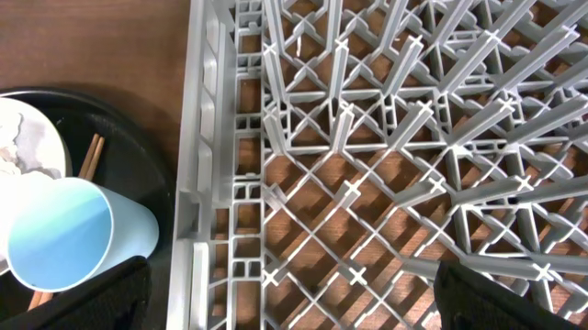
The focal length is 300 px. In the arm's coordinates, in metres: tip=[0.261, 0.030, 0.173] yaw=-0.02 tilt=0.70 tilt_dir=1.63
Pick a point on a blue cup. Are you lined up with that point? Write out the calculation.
Blue cup: at (64, 242)
Going straight down, the gripper lands at: (303, 255)
Offset right in the image ~ -0.191 m
Offset up in the image ~ 0.008 m
Image right, in the arm's axes = (cos(yaw), sin(yaw)) = (cos(-0.02), sin(-0.02)) = (1.000, -0.020)
Image up, in the arm's axes = (-sin(yaw), cos(yaw)) = (0.020, 1.000)
Move = offset right * image right + offset up * image up = -0.191 * (1.000, -0.020) + 0.008 * (0.020, 1.000) = (-0.191, 0.012) m
New position = tip + move = (0.261, 0.030) + (-0.191, 0.012) = (0.070, 0.042) m
Distance to move = sqrt((-0.191)**2 + 0.012**2) = 0.191 m
Lined up (within 0.02 m)? 0.191 >= 0.02, so no
